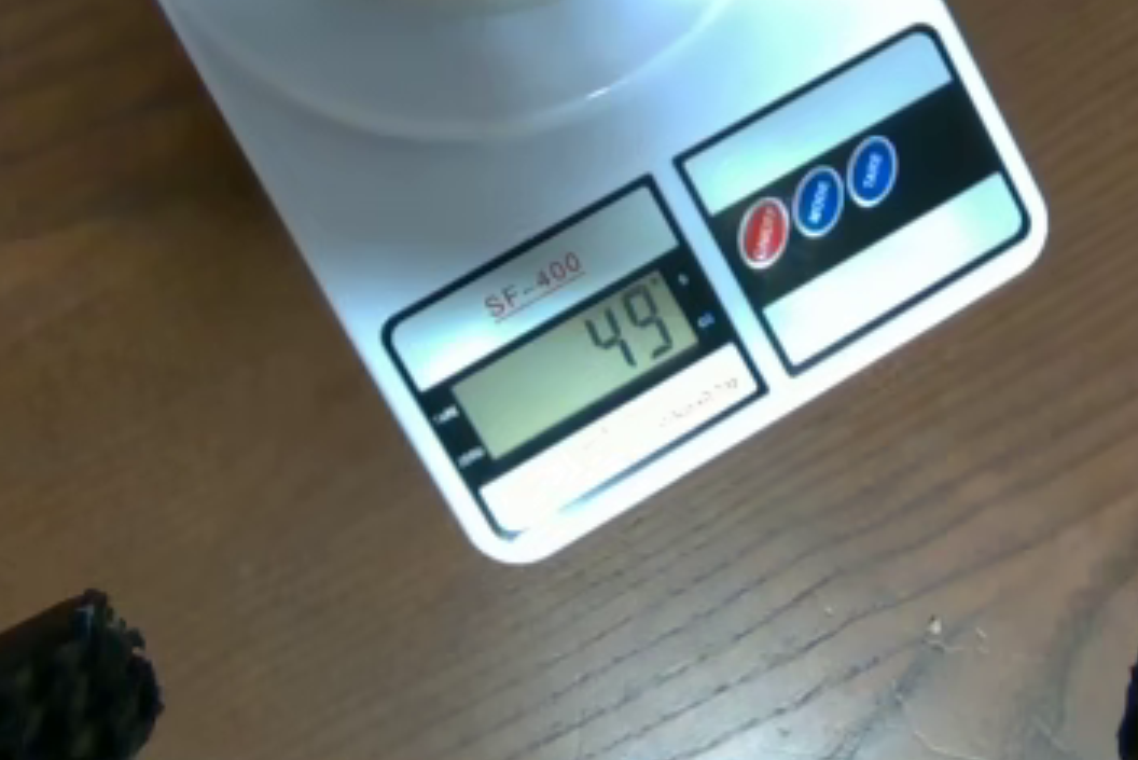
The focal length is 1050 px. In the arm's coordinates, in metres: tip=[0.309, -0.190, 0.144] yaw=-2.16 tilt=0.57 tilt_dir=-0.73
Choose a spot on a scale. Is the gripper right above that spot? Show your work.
Scale: at (641, 218)
Spot straight below the gripper: (582, 528)
Error right in the picture ≈ 0.011 m
Error up in the picture ≈ 0.068 m
Picture right, in the arm's axes = (cos(yaw), sin(yaw)) = (cos(-2.16), sin(-2.16)) = (-0.556, -0.831)
Picture up, in the arm's axes = (-sin(yaw), cos(yaw)) = (0.831, -0.556)
Move = error right · picture right + error up · picture up = 0.011 · (-0.556, -0.831) + 0.068 · (0.831, -0.556) = (0.050, -0.047) m
Goal = tip + move = (0.309, -0.190) + (0.050, -0.047) = (0.359, -0.237) m
Distance to move = √(0.050² + (-0.047)²) = 0.069 m
Lined up (within 0.02 m)? 0.069 ≥ 0.02, so no
